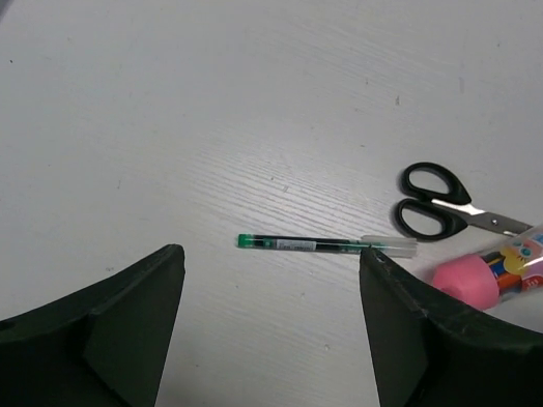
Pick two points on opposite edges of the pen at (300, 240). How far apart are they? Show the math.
True span ≈ 13.9 cm
Opposite edges: (238, 237), (415, 248)
Apparent span = √((415 − 238)² + (248 − 237)²) = 177 px
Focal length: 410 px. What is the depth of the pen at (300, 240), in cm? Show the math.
Depth = focal length × true span ÷ apparent span = 410 × 13.9 ÷ 177 = 32.2 cm
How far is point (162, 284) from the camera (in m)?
0.13
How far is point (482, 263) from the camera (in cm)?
29.4
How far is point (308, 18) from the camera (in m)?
0.35
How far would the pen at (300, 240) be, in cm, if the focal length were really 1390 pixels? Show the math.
Depth = focal length × true span ÷ apparent span = 1390 × 13.9 ÷ 177 = 109.2 cm
